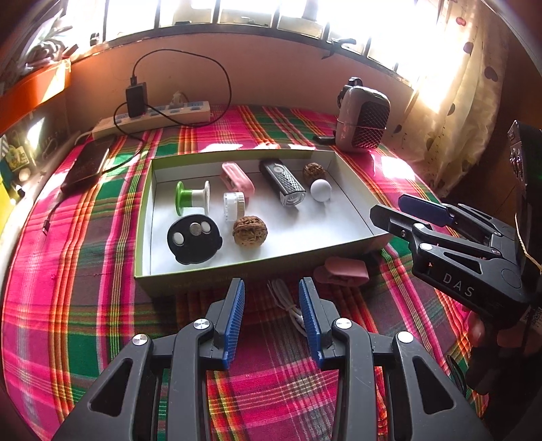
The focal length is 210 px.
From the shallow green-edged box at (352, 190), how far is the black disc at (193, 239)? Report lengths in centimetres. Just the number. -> 19.9
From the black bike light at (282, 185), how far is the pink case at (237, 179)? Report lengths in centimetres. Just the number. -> 4.8
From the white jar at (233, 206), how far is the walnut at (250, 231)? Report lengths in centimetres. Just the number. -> 3.1
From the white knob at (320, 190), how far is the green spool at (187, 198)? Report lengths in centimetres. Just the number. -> 14.6
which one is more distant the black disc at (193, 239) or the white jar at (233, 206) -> white jar
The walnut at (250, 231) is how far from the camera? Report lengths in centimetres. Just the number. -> 17.3
